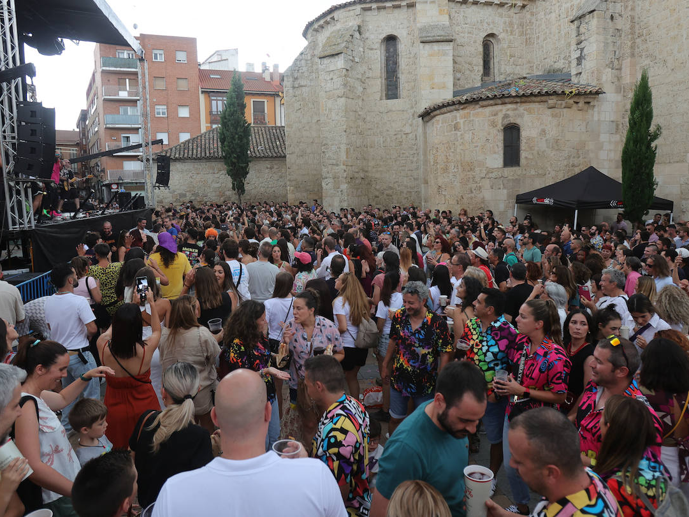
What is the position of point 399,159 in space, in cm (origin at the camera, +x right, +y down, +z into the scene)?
(268, -484, 2420)

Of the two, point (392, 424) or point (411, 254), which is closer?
point (392, 424)

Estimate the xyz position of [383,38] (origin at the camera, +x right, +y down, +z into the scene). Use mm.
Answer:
(1888, -10603, 23996)

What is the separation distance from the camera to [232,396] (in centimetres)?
194

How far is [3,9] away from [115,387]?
31.5ft

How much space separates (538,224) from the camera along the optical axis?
56.8ft

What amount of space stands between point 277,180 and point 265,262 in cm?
2973

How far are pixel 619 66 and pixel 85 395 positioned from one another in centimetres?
1852

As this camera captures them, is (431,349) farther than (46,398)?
Yes

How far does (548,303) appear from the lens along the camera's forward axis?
12.7 ft

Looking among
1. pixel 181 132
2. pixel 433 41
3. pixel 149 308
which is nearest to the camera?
pixel 149 308

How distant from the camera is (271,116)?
5230 centimetres

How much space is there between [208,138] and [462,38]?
20.1 meters

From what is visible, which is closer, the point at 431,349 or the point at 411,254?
the point at 431,349

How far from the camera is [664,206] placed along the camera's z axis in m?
15.0

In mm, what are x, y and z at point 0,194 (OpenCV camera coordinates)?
(-7821, -1467, 11531)

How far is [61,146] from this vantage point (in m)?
63.1

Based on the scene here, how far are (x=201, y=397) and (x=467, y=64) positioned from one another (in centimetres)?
2287

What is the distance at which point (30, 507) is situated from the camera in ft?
8.95

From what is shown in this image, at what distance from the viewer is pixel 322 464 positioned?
6.20ft

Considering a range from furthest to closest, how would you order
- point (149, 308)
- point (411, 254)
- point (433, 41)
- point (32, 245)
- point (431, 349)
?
point (433, 41)
point (32, 245)
point (411, 254)
point (149, 308)
point (431, 349)

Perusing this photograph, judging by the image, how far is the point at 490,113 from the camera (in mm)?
17222

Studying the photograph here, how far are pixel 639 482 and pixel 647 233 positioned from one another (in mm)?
9975
